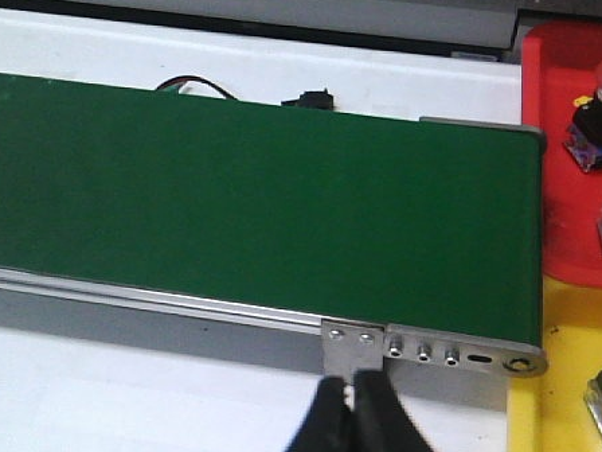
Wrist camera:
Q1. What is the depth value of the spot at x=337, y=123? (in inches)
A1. Roughly 16.3in.

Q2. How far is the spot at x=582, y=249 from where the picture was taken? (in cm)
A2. 42.4cm or so.

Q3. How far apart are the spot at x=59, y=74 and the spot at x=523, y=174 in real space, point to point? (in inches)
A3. Somewhere around 15.4in.

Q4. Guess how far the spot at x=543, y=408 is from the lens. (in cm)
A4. Roughly 36.1cm from the viewpoint.

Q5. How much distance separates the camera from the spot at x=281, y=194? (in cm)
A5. Maybe 38.2cm.

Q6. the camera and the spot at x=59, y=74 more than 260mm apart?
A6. Yep.

